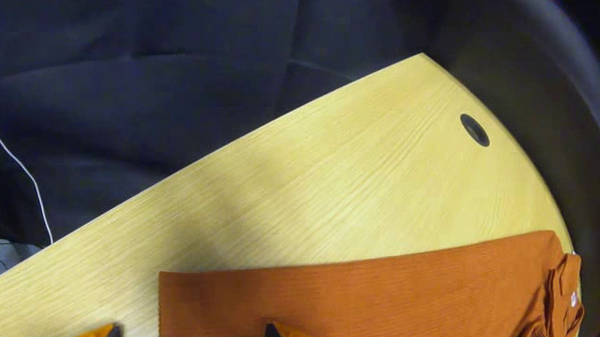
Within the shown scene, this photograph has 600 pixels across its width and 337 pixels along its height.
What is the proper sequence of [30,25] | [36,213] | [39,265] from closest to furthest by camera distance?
[39,265] → [30,25] → [36,213]

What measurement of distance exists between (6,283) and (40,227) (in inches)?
28.48

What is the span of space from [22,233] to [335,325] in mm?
931

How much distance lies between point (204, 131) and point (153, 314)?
1.629 feet

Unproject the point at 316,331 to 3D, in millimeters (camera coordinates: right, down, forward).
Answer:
(16, 98, 143)

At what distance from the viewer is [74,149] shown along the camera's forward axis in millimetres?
490

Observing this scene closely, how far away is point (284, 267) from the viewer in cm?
16.0

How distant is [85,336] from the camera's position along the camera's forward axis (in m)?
0.088

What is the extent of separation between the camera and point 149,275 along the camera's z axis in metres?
0.131

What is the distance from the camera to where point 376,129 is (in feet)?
0.851

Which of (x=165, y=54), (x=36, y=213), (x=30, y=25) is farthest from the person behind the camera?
(x=36, y=213)

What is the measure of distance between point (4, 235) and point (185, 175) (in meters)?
0.917

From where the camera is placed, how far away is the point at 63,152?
1.584 feet

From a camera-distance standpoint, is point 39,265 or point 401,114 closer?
point 39,265

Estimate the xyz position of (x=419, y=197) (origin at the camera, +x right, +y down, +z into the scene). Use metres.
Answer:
(0.097, 0.022, 0.228)

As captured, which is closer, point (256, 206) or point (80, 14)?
point (256, 206)

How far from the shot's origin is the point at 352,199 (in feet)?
0.670

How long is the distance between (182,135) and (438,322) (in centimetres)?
55.0

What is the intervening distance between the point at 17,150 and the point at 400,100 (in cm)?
69.0

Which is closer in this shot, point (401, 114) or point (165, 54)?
point (401, 114)

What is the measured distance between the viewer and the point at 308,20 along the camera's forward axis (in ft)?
1.343

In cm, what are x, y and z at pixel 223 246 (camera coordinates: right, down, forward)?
(-4.0, 4.8, 15.5)

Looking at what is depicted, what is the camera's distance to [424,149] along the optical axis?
0.269 m
